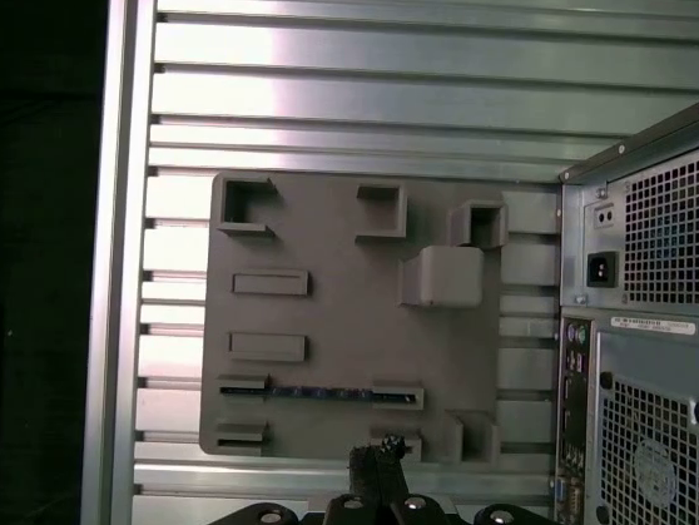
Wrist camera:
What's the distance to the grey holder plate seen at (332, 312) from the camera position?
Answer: ~37cm
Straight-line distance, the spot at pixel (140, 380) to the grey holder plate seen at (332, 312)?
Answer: ~15cm
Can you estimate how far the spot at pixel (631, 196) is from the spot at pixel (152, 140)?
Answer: ~34cm
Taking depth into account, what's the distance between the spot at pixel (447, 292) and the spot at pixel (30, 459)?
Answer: ~129cm
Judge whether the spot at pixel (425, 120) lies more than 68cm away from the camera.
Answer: No
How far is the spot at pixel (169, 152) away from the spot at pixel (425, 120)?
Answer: ~20cm
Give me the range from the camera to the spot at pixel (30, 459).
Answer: ~114cm
